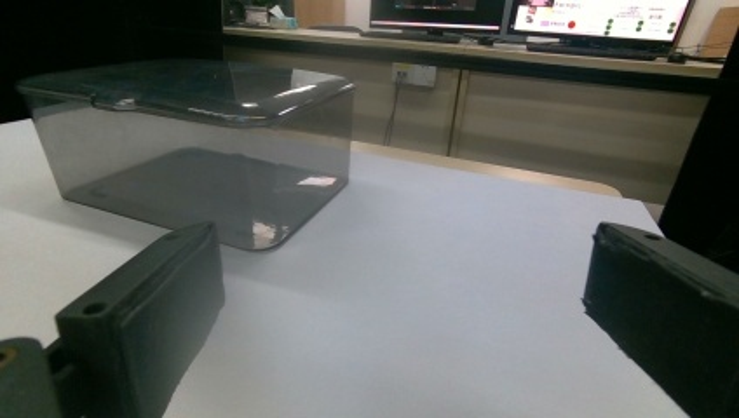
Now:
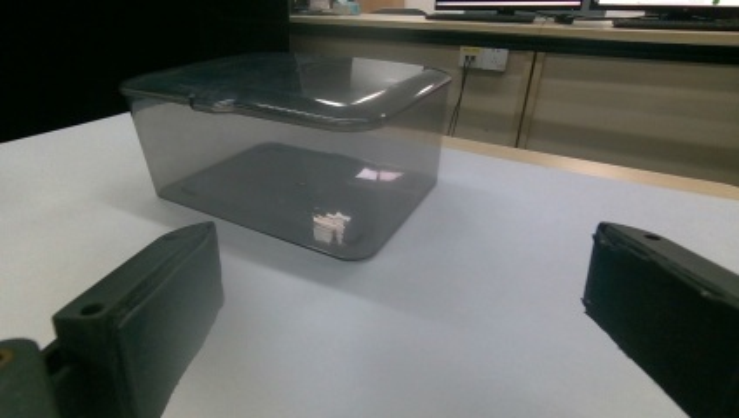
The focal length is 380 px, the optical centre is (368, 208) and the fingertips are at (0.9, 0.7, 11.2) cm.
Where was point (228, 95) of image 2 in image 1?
[130, 95]
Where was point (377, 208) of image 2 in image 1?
[282, 202]
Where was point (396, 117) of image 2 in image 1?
[294, 116]
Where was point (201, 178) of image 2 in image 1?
[112, 181]
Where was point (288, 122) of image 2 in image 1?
[187, 120]
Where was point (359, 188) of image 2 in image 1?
[263, 184]
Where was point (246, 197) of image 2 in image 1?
[156, 196]
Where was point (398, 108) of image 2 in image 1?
[296, 108]
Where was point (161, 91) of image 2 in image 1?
[61, 90]
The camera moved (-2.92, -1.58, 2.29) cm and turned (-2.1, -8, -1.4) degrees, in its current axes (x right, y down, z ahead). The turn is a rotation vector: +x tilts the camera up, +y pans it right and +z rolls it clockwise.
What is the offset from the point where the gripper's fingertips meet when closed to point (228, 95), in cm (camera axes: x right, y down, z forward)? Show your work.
Match in image 1: (130, 95)
Lens distortion: small
Corrected for the turn = (130, 95) rotated by (2.1, 8, 1.4) degrees = (199, 84)
Parallax in x = 199 − 228 = -29 px
Pixels from centre = 199 − 368 = -169 px
Depth = (focal length × move right − pixels from centre × move ahead) / parallax = (380 × (-2.92) − (-169) × 2.29) / (-29) = (-1109.6 − (-387.01)) / (-29) = -722.59 / (-29) = 24.9 cm
Right of the camera = (x − centre x) × depth / focal length = (228 − 368) × 24.9 / 380 = -9.2 cm
Down from the camera = (y − centre y) × depth / focal length = (95 − 208) × 24.9 / 380 = -7.4 cm
From the fingertips = (right, down, depth) − fingertips = (-9.2, -7.4, 24.9) − (0.9, 0.7, 11.2) = (-10.1, -8.1, 13.7) cm
Between the fingers? no
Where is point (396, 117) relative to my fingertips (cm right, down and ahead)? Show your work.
Match in image 1: (294, 116)
Lens distortion: small
Corrected for the turn = (294, 116) rotated by (2.1, 8, 1.4) degrees = (350, 102)
Parallax in x = 350 − 396 = -46 px
Pixels from centre = 350 − 368 = -18 px
Depth = (focal length × move right − pixels from centre × move ahead) / parallax = (380 × (-2.92) − (-18) × 2.29) / (-46) = (-1109.6 − (-41.22)) / (-46) = -1068.38 / (-46) = 23.2 cm
Right of the camera = (x − centre x) × depth / focal length = (396 − 368) × 23.2 / 380 = 1.7 cm
Down from the camera = (y − centre y) × depth / focal length = (117 − 208) × 23.2 / 380 = -5.6 cm
From the fingertips = (right, down, depth) − fingertips = (1.7, -5.6, 23.2) − (0.9, 0.7, 11.2) = (0.8, -6.3, 12.0) cm
Between the fingers? no
